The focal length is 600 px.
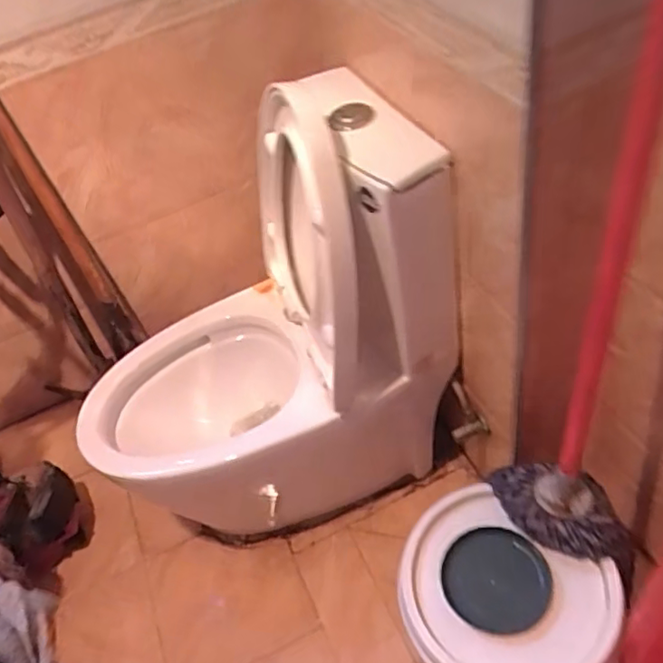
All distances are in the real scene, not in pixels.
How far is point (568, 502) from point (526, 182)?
461 mm

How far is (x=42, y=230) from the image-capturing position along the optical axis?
1316 mm

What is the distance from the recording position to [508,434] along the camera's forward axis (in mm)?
1090

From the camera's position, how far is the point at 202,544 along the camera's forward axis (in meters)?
1.357

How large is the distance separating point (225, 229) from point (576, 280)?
721 millimetres

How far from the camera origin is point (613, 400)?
39.79 inches

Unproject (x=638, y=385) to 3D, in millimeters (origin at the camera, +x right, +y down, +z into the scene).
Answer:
(478, 84, 938)

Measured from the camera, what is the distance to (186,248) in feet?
4.084

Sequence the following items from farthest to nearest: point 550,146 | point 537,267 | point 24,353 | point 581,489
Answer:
1. point 24,353
2. point 581,489
3. point 537,267
4. point 550,146

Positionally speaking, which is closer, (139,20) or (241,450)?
(139,20)

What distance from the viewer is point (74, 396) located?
5.577 feet

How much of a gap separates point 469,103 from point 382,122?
0.187 metres

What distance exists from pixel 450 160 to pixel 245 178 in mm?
494

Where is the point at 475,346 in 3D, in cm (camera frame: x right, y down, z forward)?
(24.6, 2.5, 102.2)

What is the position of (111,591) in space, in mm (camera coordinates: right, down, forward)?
(-485, 575, 1327)

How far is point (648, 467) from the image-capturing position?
40.69 inches

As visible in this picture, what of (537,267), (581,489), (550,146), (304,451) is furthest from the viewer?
(304,451)

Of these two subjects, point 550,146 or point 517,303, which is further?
point 517,303

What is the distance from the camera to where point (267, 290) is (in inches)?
49.69

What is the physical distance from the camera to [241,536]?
1340 mm

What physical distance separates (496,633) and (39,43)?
1.043 meters

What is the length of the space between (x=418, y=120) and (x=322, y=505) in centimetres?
83.9

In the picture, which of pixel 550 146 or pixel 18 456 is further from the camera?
pixel 18 456
